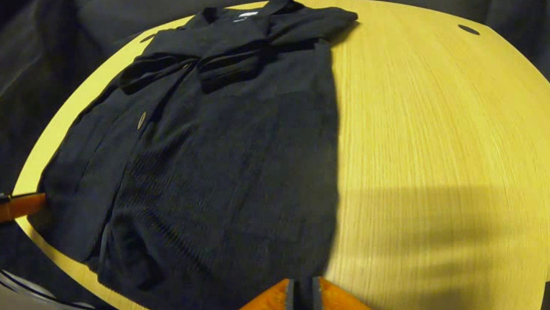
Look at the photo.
Determine whether the surface at (283, 295) is located at a distance greater than 20 centimeters from the camera. -> no
Given the surface at (177, 300) and the surface at (453, 62), return the one farther from the camera. -> the surface at (453, 62)
The surface at (283, 85) — depth, in cm? -> 22.4 centimeters
Please estimate how far the surface at (283, 295) lies from the surface at (170, 203). (in cm) -> 10.7 centimeters
What distance is the surface at (170, 203) from the camera at, in cm? -> 16.1 centimeters
